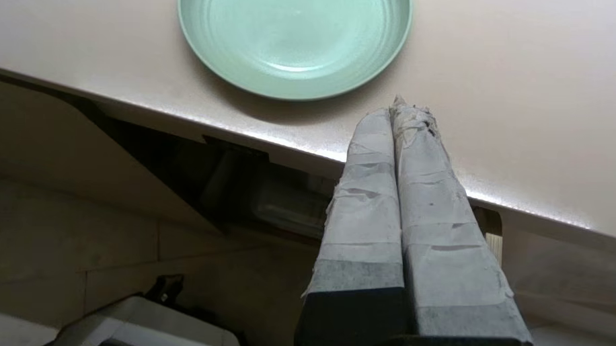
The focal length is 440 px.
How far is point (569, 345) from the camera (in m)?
1.182
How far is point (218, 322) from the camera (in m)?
1.153
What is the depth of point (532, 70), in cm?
40.9
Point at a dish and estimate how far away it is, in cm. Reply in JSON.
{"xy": [295, 3], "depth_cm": 41.1}
